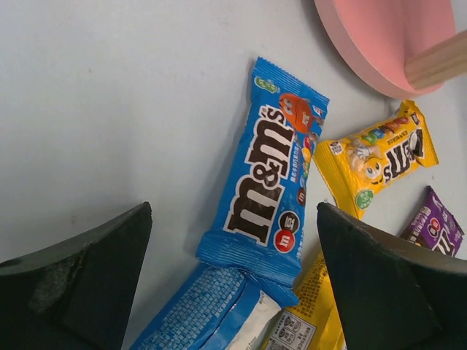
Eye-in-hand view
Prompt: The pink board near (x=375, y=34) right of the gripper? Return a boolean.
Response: true

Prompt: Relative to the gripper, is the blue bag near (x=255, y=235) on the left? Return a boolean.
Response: false

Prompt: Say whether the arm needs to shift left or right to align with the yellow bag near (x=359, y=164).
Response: right

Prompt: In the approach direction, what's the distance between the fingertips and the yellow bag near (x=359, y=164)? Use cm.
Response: 5.5 centimetres

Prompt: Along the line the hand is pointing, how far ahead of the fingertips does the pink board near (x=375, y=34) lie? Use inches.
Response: 5.8 inches

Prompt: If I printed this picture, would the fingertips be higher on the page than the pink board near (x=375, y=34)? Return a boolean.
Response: false

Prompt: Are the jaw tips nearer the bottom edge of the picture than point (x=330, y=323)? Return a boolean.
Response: false

